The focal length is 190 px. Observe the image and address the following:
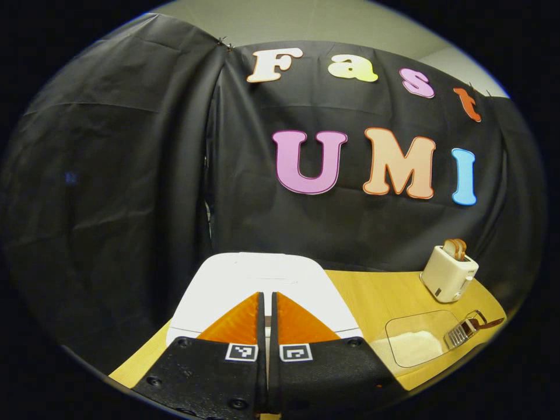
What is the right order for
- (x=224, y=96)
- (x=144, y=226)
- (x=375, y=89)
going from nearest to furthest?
(x=144, y=226) < (x=375, y=89) < (x=224, y=96)

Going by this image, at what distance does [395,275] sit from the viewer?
57.6cm

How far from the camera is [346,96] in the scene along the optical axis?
0.593 m

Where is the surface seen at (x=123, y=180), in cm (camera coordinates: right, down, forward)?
(-42.7, -9.6, 37.5)

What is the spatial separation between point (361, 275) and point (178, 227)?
0.715 meters

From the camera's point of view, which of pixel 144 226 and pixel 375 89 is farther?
pixel 375 89

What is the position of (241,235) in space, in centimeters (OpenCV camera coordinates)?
(-16.4, 12.4, 78.3)

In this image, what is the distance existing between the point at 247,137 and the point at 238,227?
1.428 feet

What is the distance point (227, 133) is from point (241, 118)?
101 mm

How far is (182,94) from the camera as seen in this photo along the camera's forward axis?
51.3 centimetres

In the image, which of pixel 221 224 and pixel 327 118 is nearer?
pixel 327 118

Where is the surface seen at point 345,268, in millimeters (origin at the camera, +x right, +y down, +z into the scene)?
(289, 287, 742)

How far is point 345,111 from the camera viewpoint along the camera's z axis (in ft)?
1.998

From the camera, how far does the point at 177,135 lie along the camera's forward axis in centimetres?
55.7

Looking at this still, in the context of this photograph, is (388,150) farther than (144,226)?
Yes

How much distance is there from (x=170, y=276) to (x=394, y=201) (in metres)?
0.941

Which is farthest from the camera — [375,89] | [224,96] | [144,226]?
[224,96]

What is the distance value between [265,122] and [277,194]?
0.357 metres

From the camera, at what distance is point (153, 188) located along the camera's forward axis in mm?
484

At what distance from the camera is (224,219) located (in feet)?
2.489

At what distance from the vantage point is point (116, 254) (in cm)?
35.2

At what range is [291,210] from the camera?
747mm

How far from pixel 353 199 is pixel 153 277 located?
79.4 cm
